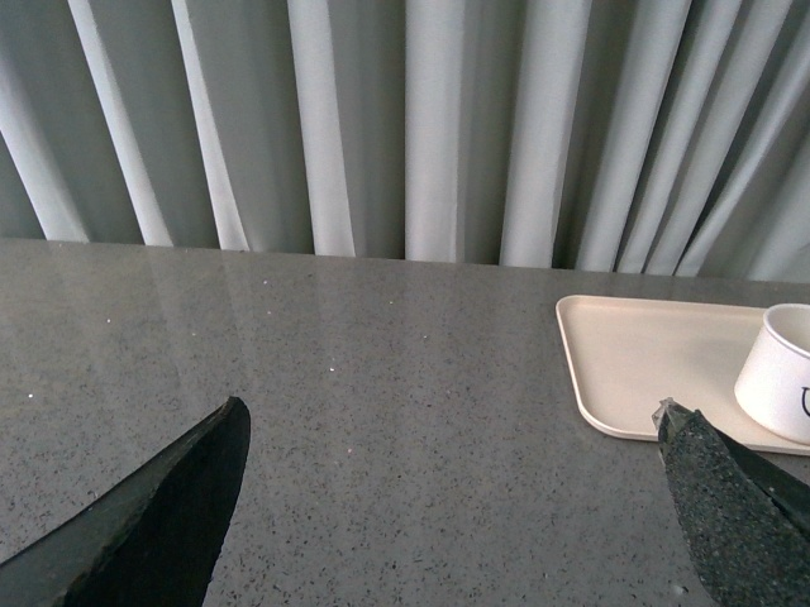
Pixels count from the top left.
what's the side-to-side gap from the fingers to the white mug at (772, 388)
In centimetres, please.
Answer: Right: 28.3 cm.
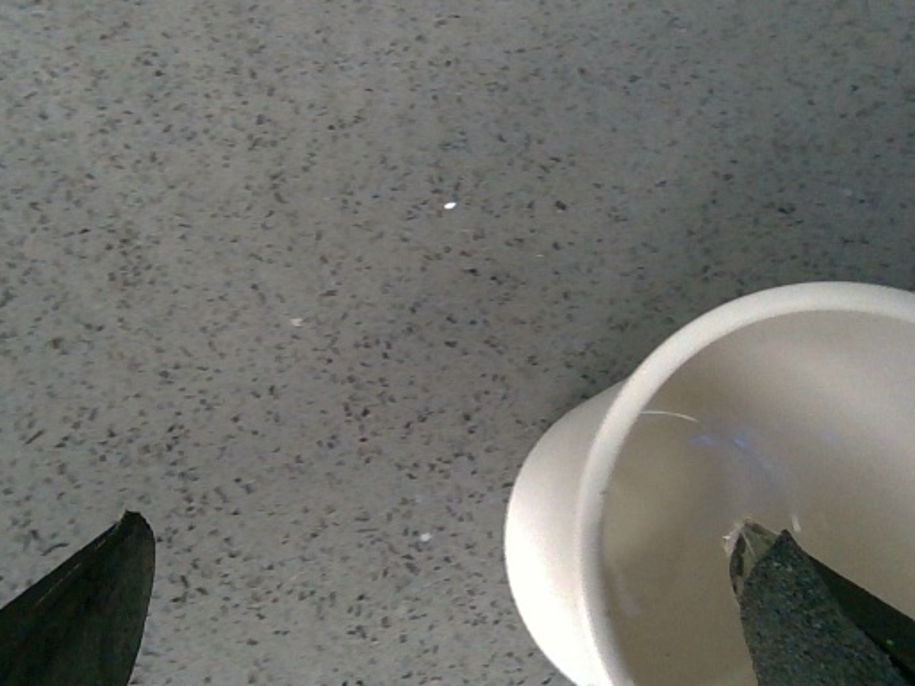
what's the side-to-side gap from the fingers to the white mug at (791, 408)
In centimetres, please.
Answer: Right: 9.2 cm.
